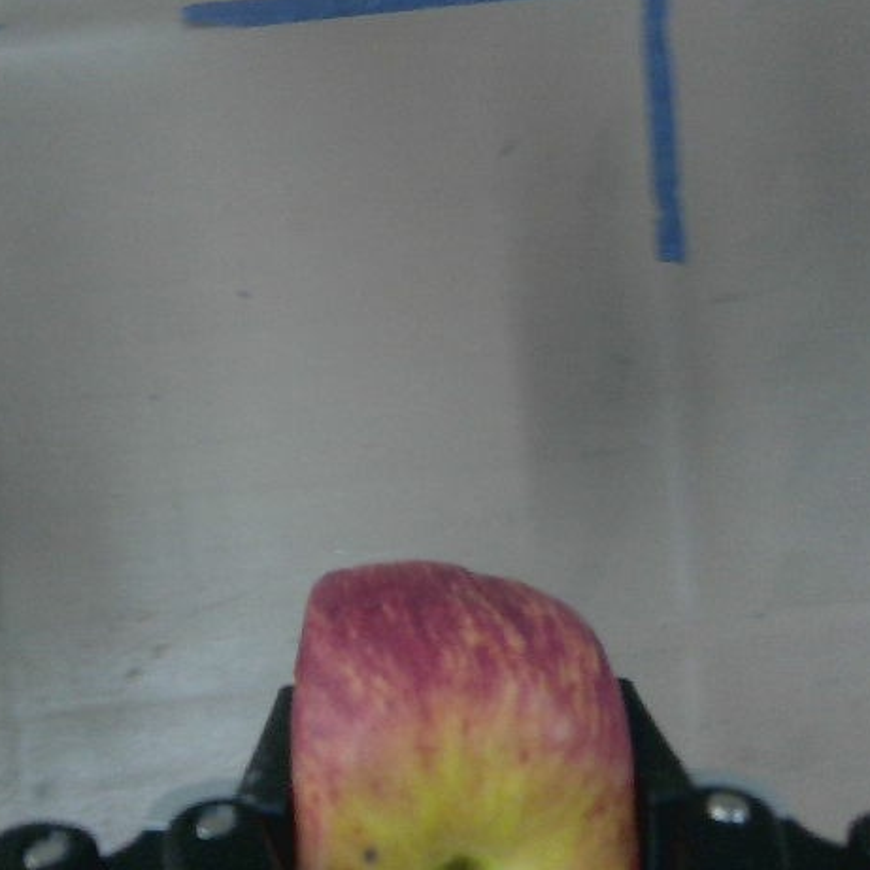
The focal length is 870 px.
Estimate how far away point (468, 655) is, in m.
0.120
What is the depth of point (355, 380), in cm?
31.3
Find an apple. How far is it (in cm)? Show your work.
Location: (461, 736)
Edge pixels: (293, 716), (625, 716)
Size in the image = 625 - 293 = 332 px
Physical size ~ 4.7 cm
Distance = focal length * physical size / size in the image = 870 * 4.7 / 332 = 12.3 cm
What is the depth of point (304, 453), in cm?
31.3
